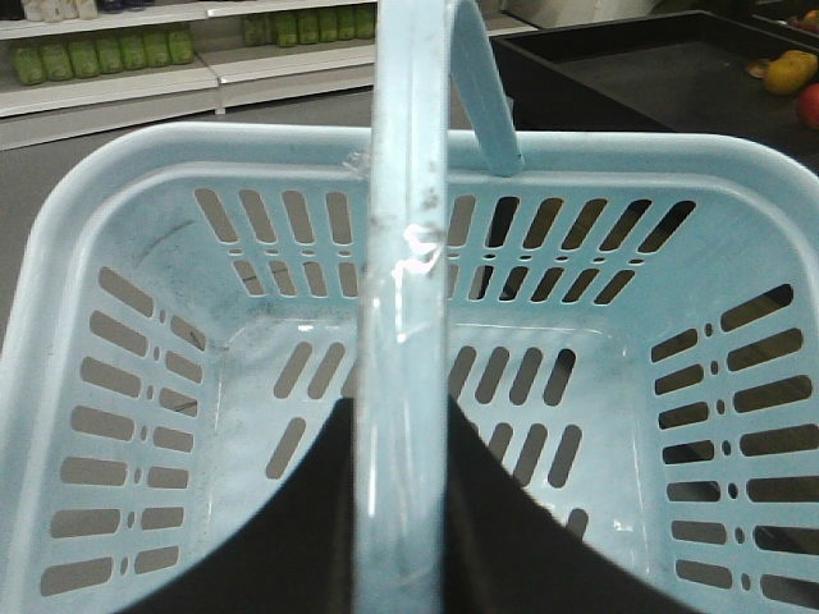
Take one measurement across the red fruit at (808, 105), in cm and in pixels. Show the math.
True size ≈ 8.0 cm
Opposite edges: (808, 86), (808, 125)
Apparent size = 125 − 86 = 39 px
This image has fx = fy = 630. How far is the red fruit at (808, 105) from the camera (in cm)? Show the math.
Depth = focal length × true size ÷ apparent size = 630 × 8.0 ÷ 39 = 129.2 cm
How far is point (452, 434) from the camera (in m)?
0.10
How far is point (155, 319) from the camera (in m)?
0.27
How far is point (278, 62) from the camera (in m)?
2.93
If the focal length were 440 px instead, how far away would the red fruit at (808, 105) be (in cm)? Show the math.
Depth = focal length × true size ÷ apparent size = 440 × 8.0 ÷ 39 = 90.3 cm
